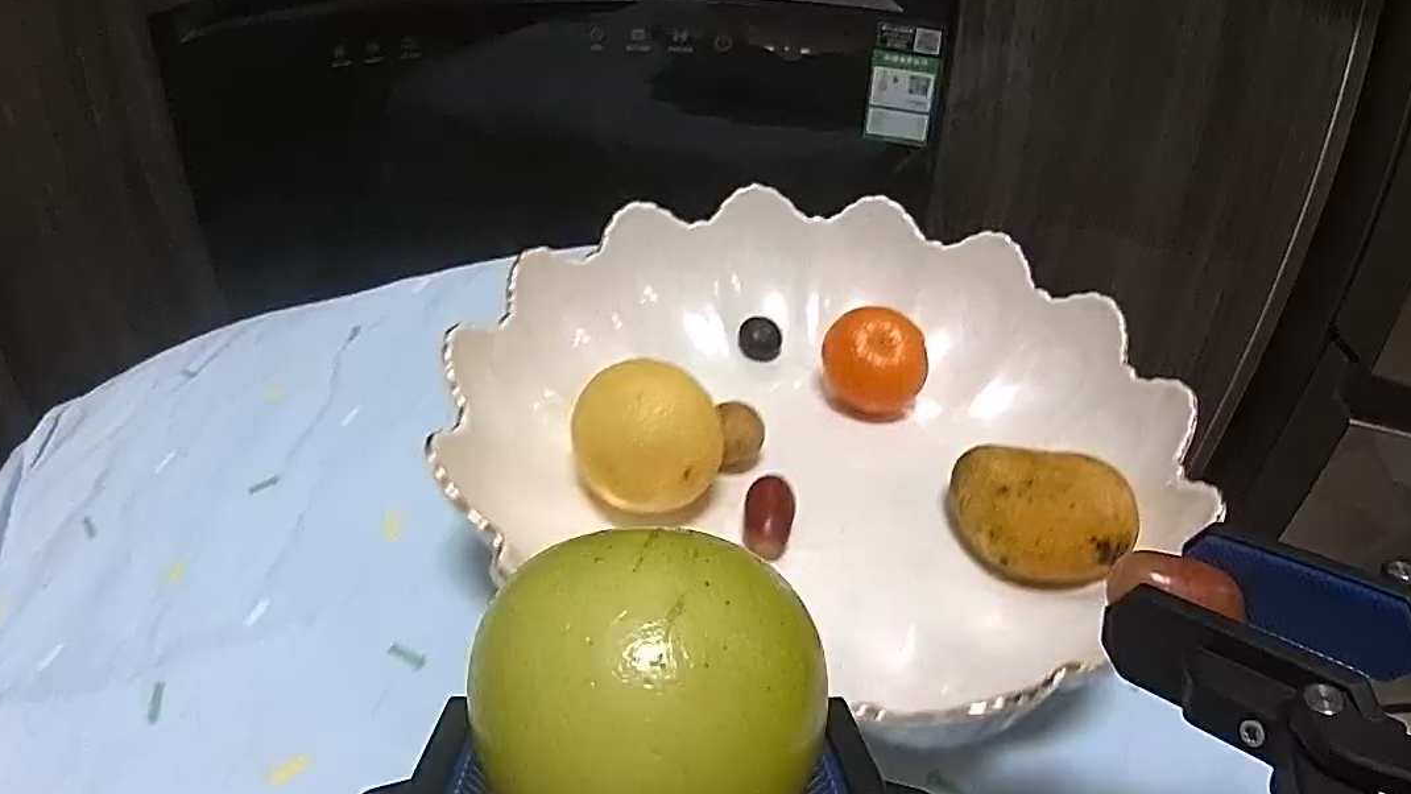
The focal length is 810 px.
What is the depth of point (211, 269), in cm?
63.8
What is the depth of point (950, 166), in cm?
49.9
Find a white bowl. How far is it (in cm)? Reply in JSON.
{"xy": [935, 646], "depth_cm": 26.4}
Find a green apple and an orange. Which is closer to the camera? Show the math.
Green apple: pixel (650, 687), depth ≈ 8.6 cm
Orange: pixel (869, 348), depth ≈ 33.0 cm
Comparison: 8.6 < 33.0
Answer: green apple
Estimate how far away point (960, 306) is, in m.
0.357
